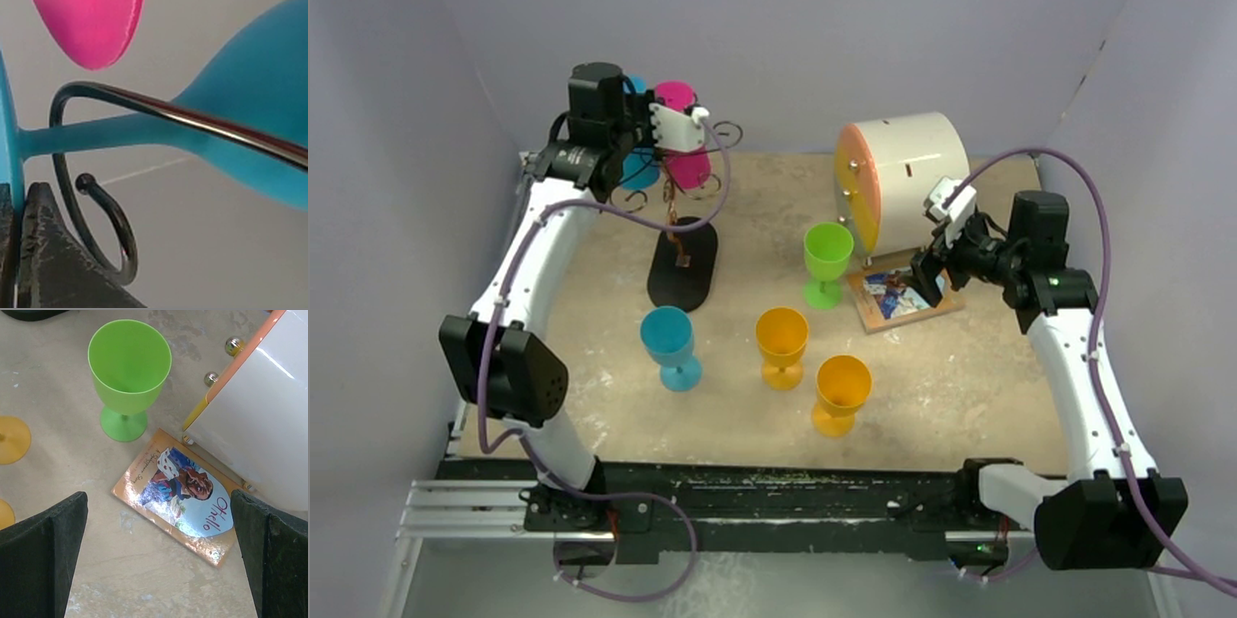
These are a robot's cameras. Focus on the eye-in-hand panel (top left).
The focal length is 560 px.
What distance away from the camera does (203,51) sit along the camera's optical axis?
540 mm

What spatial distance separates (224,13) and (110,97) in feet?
1.349

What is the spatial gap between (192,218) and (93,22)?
49.0 cm

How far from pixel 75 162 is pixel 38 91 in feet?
0.360

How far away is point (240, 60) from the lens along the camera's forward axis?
6.02 inches

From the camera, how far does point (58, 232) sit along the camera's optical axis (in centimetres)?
10.8

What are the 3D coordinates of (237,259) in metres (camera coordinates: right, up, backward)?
(0.076, -0.098, -0.561)

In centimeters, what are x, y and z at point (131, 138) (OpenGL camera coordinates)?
(-0.6, 0.4, -15.0)

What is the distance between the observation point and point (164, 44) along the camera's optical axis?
20.04 inches

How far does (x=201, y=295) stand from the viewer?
53.0 cm

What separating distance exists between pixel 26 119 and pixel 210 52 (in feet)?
0.615

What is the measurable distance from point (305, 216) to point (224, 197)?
0.264 feet

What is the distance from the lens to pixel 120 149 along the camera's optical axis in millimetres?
581

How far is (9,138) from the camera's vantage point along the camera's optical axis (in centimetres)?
13.3

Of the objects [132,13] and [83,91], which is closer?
[132,13]

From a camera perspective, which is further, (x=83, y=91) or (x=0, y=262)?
(x=83, y=91)

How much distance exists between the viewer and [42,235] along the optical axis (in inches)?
4.10

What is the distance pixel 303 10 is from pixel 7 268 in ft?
0.355

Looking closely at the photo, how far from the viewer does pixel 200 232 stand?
57.9 cm

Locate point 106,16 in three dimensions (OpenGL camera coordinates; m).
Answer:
(-0.009, 0.025, -0.102)

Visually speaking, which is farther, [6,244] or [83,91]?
[83,91]
